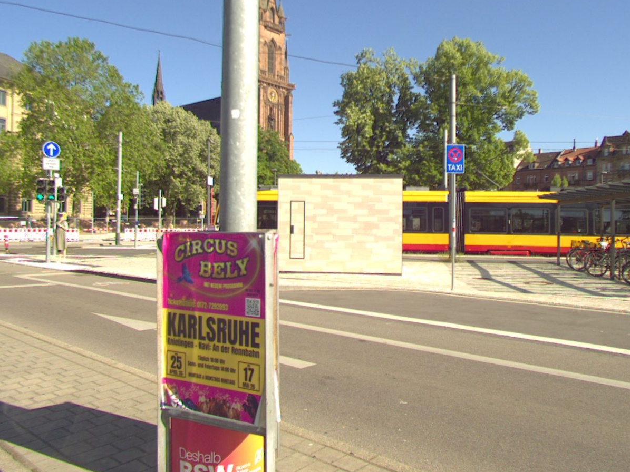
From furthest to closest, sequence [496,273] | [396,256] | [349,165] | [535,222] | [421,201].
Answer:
1. [349,165]
2. [535,222]
3. [421,201]
4. [496,273]
5. [396,256]

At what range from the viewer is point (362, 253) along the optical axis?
1526 centimetres

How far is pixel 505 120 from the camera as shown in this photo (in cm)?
5408

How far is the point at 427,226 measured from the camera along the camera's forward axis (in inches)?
1036

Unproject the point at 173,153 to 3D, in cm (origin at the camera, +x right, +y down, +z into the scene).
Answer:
(-1799, -1035, 6713)

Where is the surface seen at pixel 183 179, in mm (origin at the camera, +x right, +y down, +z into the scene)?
(-16018, -6726, 64628)

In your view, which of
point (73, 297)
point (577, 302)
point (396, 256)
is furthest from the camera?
point (396, 256)

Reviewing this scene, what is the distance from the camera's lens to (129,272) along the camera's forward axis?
1662 cm

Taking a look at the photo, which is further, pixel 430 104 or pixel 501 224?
pixel 430 104

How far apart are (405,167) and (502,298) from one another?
41.1 metres

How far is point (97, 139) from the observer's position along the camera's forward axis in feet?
192

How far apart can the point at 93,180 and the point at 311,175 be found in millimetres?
45866

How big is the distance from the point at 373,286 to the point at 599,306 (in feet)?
16.4

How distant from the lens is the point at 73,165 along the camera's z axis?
53.0 metres

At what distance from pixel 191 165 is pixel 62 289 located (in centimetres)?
5431

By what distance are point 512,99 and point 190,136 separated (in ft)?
123

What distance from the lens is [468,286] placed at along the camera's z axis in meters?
13.3

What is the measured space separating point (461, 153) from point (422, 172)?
40.9m

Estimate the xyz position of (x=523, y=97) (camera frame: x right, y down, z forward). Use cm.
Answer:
(2094, -1352, 5157)

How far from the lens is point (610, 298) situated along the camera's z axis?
36.6ft

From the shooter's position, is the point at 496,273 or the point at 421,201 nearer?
the point at 496,273

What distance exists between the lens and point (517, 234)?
25652mm
